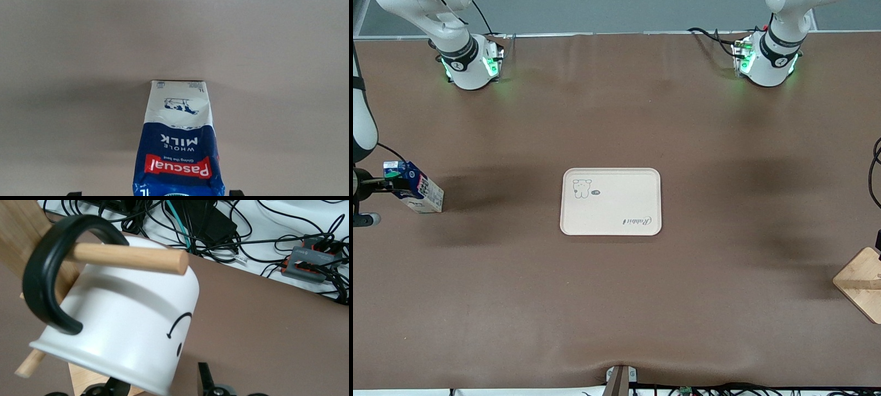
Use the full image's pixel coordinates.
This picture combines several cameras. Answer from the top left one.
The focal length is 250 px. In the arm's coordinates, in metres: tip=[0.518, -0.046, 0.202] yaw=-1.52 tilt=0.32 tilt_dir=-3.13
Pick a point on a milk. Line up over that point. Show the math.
Milk: at (178, 180)
Spot straight below the gripper: (160, 131)
Offset right in the image: about 0.016 m
Offset up in the image: about -0.010 m
Image right, in the arm's axes = (cos(yaw), sin(yaw)) = (cos(-1.52), sin(-1.52)) = (0.051, -0.999)
Image up, in the arm's axes = (-sin(yaw), cos(yaw)) = (0.999, 0.051)
Move = offset right * image right + offset up * image up = 0.016 * (0.051, -0.999) + (-0.010) * (0.999, 0.051) = (-0.009, -0.016) m
Target = tip + move = (0.518, -0.046) + (-0.009, -0.016) = (0.509, -0.062) m
Distance to move = sqrt((-0.009)^2 + (-0.016)^2) = 0.018 m
Lined up before the move (within 0.02 m)? 0.018 < 0.02, so yes
